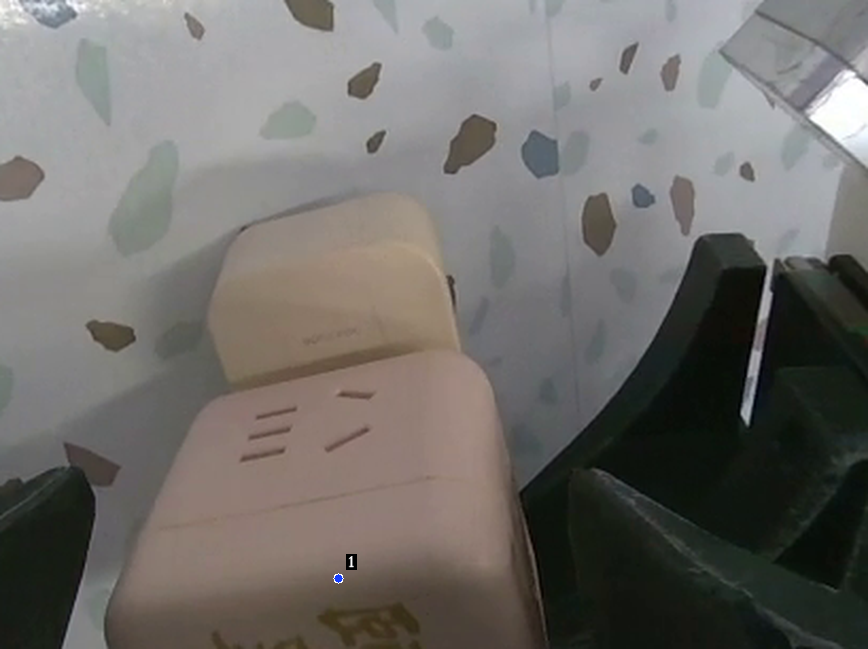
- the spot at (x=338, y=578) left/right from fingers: 0.4 cm to the right
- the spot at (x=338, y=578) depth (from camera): 10.3 cm
